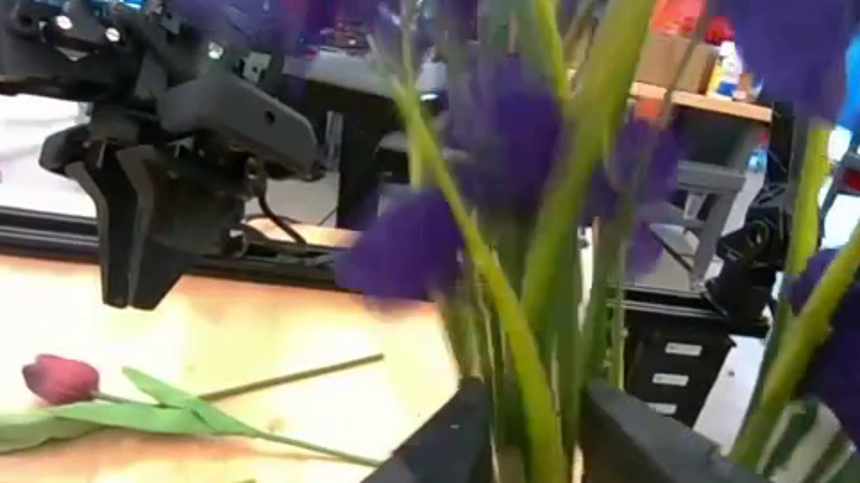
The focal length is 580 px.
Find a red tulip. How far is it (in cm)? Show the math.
Pixel: (61, 380)
Endpoints: (54, 405), (64, 358)
Size in pixels = √((64 − 54)² + (405 − 358)²) = 48 px
Physical size ≈ 3.0 cm
Distance from the camera = focal length × physical size / size in pixels = 580 × 3.0 / 48 = 36.2 cm
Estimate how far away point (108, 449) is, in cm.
35.3
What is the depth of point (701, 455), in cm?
7.4
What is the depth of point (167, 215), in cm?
29.0
